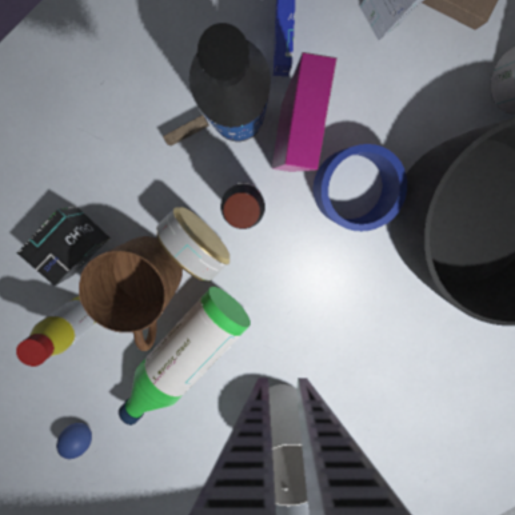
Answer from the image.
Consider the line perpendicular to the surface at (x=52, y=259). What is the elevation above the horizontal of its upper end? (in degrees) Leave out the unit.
90
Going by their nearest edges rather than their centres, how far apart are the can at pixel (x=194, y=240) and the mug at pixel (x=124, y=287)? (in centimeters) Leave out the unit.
1.7
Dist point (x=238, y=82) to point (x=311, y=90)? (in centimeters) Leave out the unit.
5.3
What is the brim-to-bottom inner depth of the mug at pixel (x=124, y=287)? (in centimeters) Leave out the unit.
8.1
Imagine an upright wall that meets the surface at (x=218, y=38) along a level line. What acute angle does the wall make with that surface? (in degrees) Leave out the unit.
90
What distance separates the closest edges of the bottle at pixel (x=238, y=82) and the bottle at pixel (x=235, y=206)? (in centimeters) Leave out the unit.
4.6
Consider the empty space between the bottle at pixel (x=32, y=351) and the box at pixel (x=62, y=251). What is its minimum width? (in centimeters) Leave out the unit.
2.8
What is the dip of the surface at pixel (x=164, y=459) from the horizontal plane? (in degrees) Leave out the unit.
0
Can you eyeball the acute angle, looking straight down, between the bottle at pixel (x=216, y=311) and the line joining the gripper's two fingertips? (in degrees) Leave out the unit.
48
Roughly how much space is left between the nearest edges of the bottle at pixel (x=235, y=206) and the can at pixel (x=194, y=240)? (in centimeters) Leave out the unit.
3.2
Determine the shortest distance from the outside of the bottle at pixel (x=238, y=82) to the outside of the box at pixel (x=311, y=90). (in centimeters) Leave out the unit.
1.7
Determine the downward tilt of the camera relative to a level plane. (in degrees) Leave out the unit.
76
